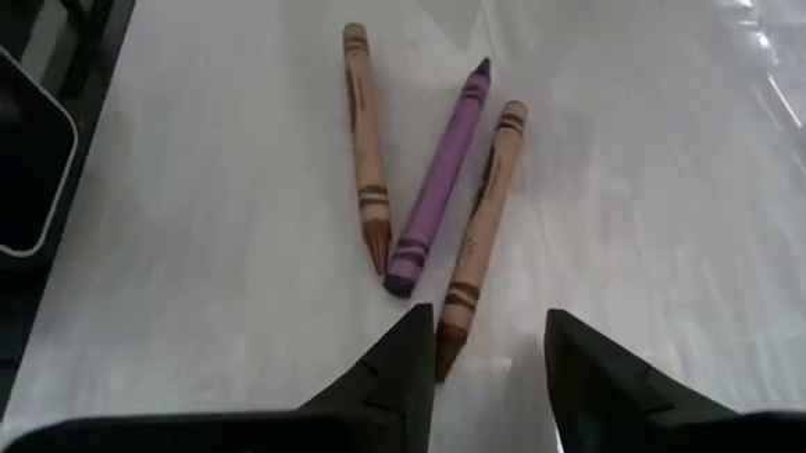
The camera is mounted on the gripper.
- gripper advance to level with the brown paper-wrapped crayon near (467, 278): 1.2 cm
